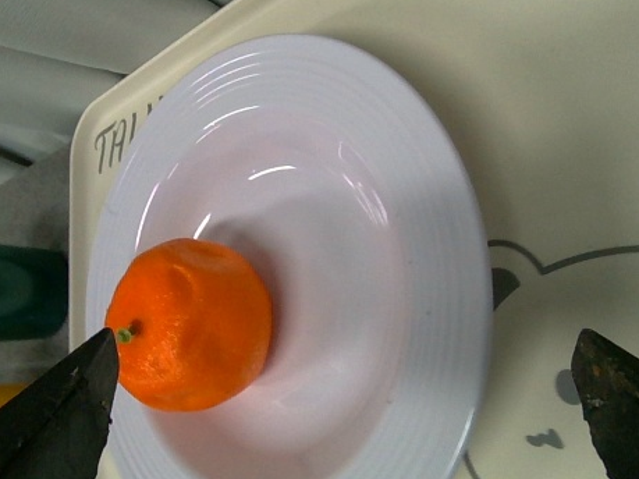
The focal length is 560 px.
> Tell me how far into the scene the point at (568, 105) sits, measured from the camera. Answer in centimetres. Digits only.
18.6
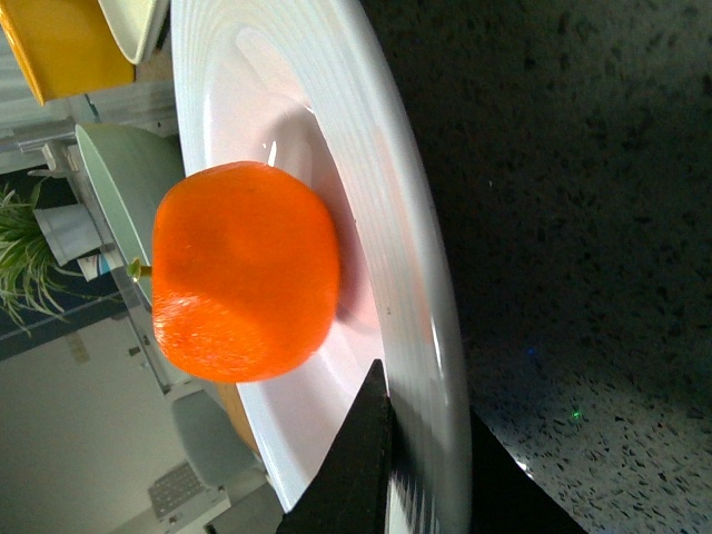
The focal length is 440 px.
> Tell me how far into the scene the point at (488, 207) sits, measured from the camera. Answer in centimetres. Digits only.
10.4
